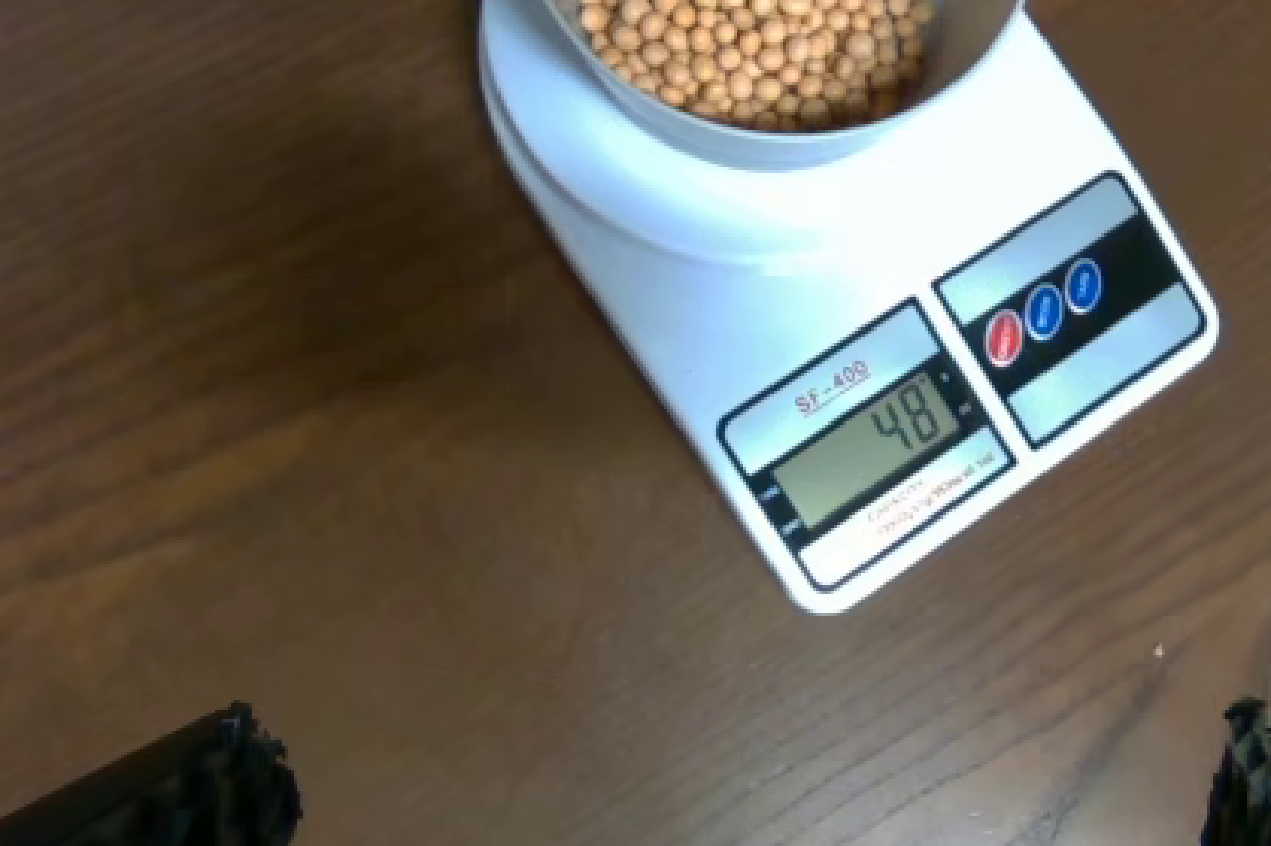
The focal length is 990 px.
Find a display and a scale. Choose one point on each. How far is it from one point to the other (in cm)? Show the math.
Display: at (902, 429), depth ≈ 27.2 cm
Scale: at (902, 313), depth ≈ 27.3 cm
Gap across the image ≈ 3.2 cm
Depth gap = 27.3 - 27.2 = 0.1 cm
Distance = sqrt(gap across the image^2 + depth gap^2) = sqrt(3.2^2 + 0.1^2) = 3.2 cm
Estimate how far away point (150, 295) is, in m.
0.274
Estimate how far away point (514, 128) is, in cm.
25.7
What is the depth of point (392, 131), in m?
0.288
